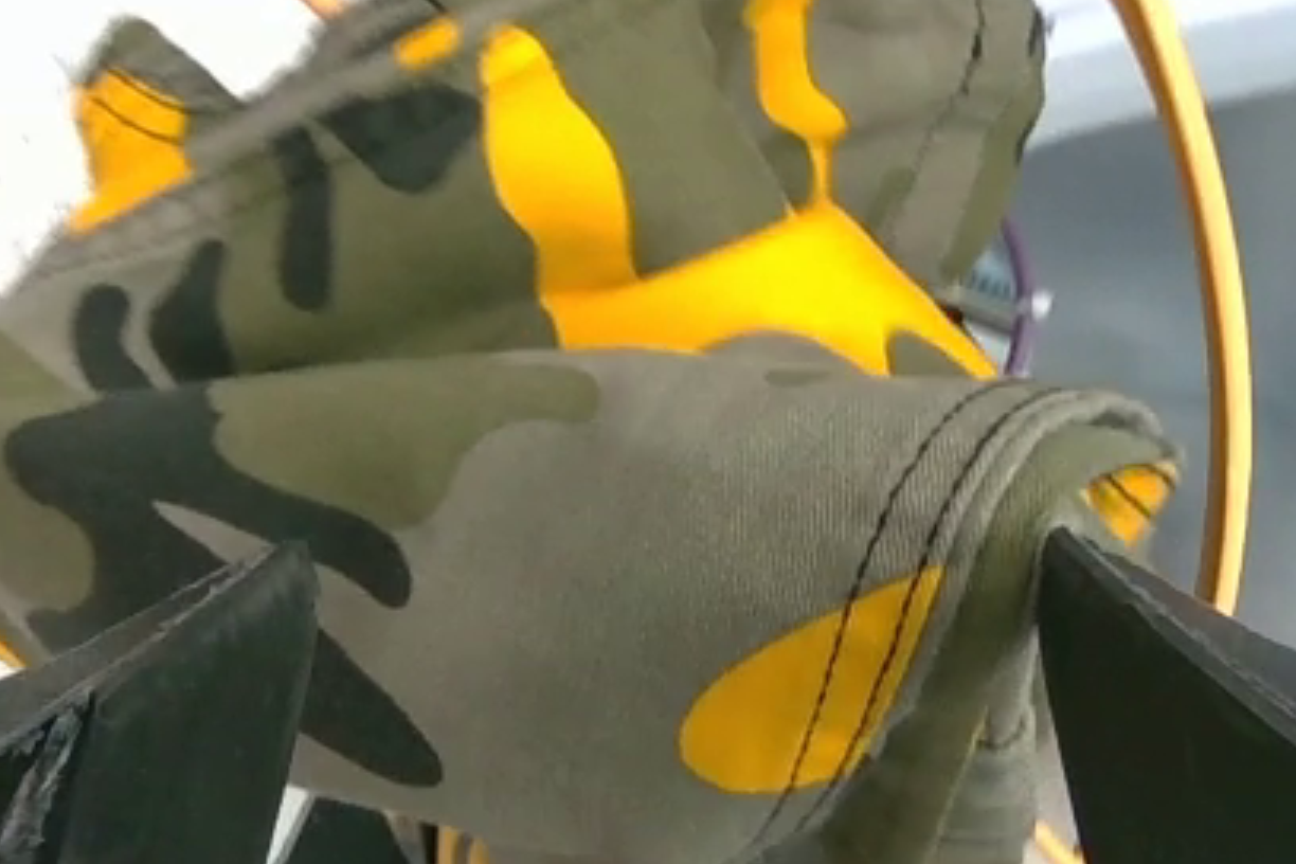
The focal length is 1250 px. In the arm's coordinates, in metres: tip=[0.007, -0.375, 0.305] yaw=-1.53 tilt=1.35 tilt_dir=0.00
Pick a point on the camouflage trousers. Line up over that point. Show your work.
Camouflage trousers: pixel (528, 316)
Where the gripper would land: (670, 573)
Offset right in the picture ≈ -0.018 m
Offset up in the picture ≈ 0.054 m
Picture right, in the arm's axes = (cos(yaw), sin(yaw)) = (cos(-1.53), sin(-1.53)) = (0.041, -0.999)
Picture up, in the arm's axes = (-sin(yaw), cos(yaw)) = (0.999, 0.041)
Move = offset right · picture right + offset up · picture up = -0.018 · (0.041, -0.999) + 0.054 · (0.999, 0.041) = (0.053, 0.020) m
New position = tip + move = (0.007, -0.375) + (0.053, 0.020) = (0.060, -0.355) m
Distance to move = √(0.053² + 0.020²) = 0.057 m
Lined up before the move (within 0.02 m)? 0.057 ≥ 0.02, so no
